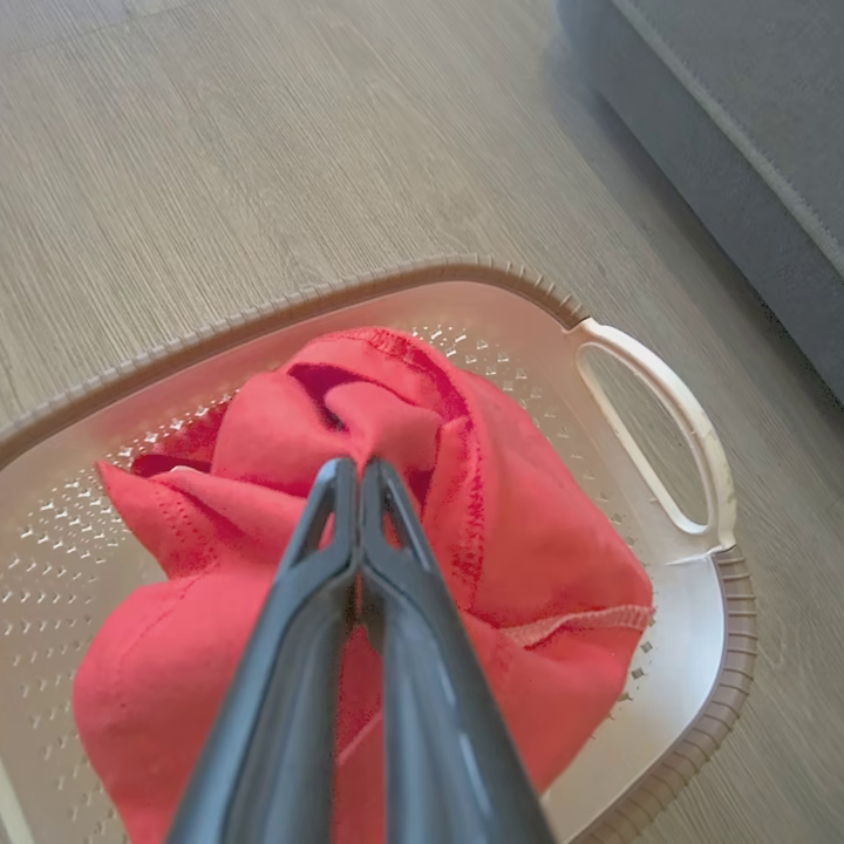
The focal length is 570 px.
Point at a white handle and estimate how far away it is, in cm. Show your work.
Location: (598, 335)
Edges: (594, 320), (734, 540)
Apparent size = √((734 - 594)² + (540 - 320)²) = 261 px
Actual size ≈ 10.8 cm
Distance from the camera = focal length × actual size / apparent size = 570 × 10.8 / 261 = 23.6 cm
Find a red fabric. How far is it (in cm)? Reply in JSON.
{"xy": [368, 396], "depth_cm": 12.7}
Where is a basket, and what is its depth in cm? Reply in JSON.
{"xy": [25, 560], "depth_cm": 23.5}
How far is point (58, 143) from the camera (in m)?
0.41
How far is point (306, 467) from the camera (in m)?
0.12
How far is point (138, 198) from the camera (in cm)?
41.2
